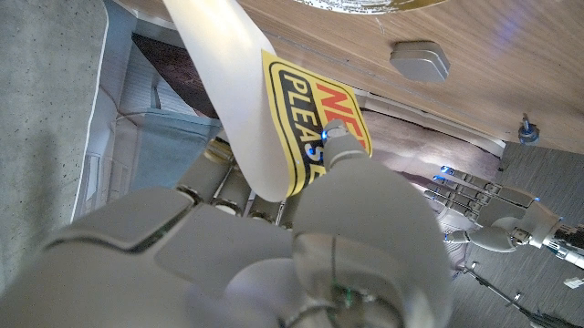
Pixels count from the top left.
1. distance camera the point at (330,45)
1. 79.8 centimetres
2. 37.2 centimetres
2
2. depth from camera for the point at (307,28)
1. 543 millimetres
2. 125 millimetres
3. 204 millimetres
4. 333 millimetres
4
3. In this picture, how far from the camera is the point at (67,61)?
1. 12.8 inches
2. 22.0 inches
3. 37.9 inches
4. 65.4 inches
2
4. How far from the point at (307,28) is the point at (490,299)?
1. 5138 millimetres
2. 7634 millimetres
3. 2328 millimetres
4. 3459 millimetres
3
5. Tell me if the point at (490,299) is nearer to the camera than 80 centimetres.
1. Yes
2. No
2
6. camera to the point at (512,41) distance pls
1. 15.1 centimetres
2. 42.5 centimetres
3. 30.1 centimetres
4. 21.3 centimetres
4
